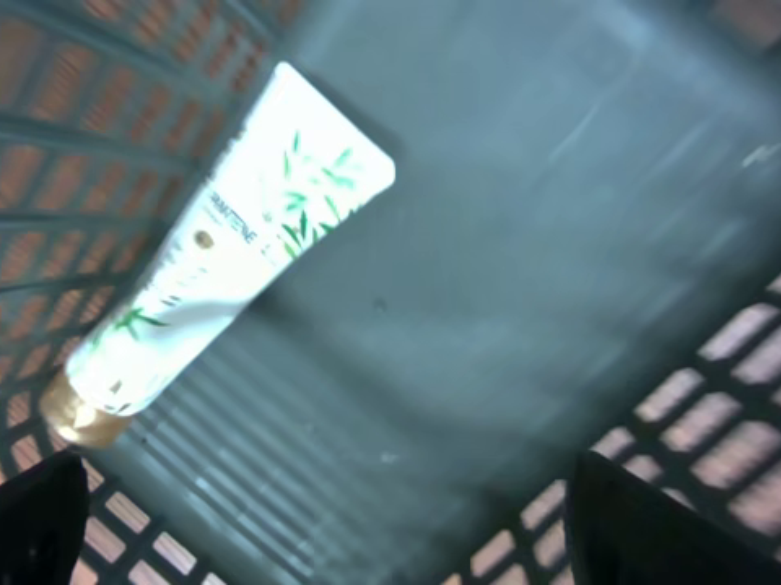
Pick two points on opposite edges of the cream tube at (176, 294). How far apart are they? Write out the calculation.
Real span ≈ 21.0 cm
Edges: (54, 426), (341, 116)
Apparent span = √((341 - 54)² + (426 - 116)²) = 422 px
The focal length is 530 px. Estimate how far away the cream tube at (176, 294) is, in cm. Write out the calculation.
Depth = focal length × real span / apparent span = 530 × 21.0 / 422 = 26.4 cm
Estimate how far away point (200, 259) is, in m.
0.243
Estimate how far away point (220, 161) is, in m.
0.251
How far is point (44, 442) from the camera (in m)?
0.291
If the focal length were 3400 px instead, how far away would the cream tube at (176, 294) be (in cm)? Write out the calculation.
Depth = focal length × real span / apparent span = 3400 × 21.0 / 422 = 169.2 cm
